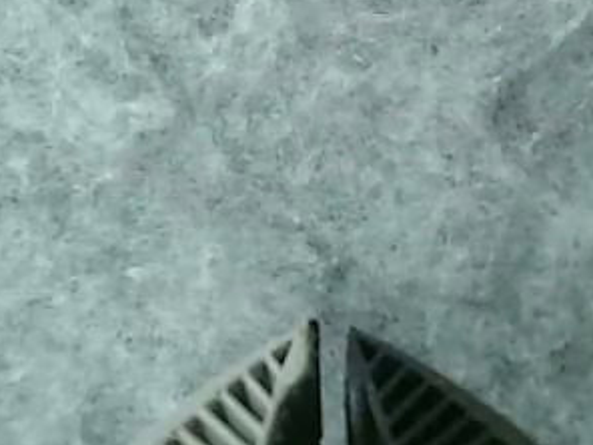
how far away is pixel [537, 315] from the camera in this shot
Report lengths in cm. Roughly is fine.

about 14 cm

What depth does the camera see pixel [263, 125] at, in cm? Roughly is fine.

about 15 cm

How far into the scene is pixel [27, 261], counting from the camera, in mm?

about 153 mm

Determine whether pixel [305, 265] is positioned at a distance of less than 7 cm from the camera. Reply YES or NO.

NO

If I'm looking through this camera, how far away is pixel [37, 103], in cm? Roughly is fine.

about 16 cm

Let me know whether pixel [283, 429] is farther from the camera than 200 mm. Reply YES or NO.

NO

